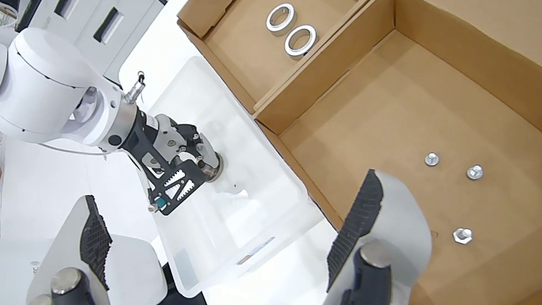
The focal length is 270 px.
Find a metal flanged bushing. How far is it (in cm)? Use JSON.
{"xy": [311, 32], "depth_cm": 38.9}
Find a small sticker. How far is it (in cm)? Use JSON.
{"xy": [272, 238], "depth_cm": 32.9}
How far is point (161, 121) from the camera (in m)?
0.362
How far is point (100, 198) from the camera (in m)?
2.072
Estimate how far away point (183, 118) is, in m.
0.492
